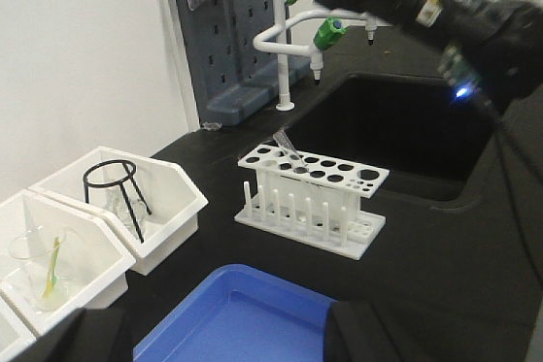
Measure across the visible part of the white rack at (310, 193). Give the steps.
True span ≈ 13.7 cm
Edges: (300, 241), (320, 155)
Span in pixels = √((320 − 300)² + (241 − 155)²) = 88 px
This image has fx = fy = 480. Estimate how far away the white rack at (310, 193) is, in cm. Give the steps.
Distance from the camera = focal length × true span / span in pixels = 480 × 13.7 / 88 = 74.7 cm
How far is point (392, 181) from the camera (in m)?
1.14
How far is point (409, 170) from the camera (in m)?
1.22
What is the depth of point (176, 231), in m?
0.73
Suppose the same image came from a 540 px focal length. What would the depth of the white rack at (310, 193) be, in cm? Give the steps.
Distance from the camera = focal length × true span / span in pixels = 540 × 13.7 / 88 = 84.1 cm
